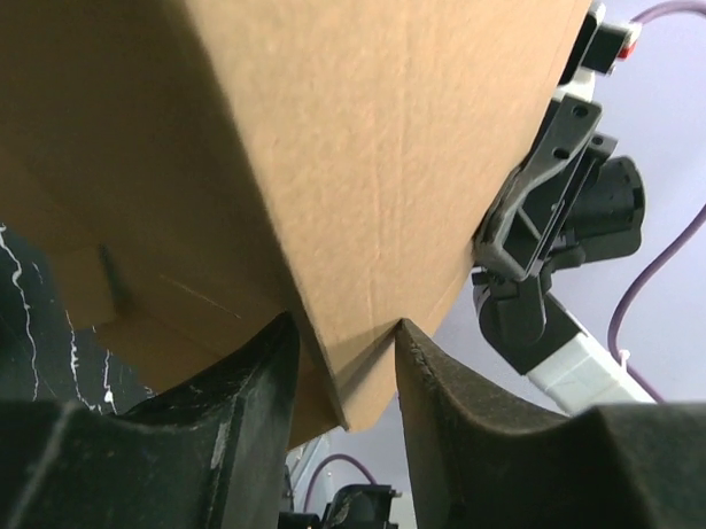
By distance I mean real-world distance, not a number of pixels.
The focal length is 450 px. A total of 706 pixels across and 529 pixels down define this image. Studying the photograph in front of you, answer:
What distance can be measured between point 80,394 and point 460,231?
0.242 metres

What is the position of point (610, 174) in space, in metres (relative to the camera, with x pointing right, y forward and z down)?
(0.176, 0.307, -0.061)

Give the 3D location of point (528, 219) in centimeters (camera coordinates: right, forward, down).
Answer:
(8.5, 21.9, -2.2)

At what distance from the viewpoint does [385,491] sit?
1.479 ft

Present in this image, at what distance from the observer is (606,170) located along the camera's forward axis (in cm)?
30.9

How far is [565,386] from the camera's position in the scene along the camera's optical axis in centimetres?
34.6

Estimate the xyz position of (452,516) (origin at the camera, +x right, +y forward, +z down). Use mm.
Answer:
(15, 69, 39)

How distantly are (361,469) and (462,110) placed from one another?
74.1cm

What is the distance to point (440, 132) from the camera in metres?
0.105

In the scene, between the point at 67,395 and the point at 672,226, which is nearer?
the point at 67,395

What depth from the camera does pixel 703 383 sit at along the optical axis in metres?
0.622

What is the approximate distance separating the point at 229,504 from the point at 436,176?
0.288 ft

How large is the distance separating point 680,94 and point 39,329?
729 millimetres

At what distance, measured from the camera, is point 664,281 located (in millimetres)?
612

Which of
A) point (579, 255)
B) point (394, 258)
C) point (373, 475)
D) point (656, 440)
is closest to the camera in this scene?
point (656, 440)

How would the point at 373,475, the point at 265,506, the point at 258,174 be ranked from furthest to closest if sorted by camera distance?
1. the point at 373,475
2. the point at 265,506
3. the point at 258,174

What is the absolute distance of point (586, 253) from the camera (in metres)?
0.326

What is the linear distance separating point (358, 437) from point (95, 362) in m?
0.548

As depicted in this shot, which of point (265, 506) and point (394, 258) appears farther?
point (394, 258)

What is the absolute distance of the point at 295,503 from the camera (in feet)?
1.946

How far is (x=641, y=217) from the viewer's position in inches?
12.28

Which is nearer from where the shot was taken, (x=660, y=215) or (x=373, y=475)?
(x=660, y=215)

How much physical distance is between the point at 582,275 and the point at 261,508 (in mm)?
628
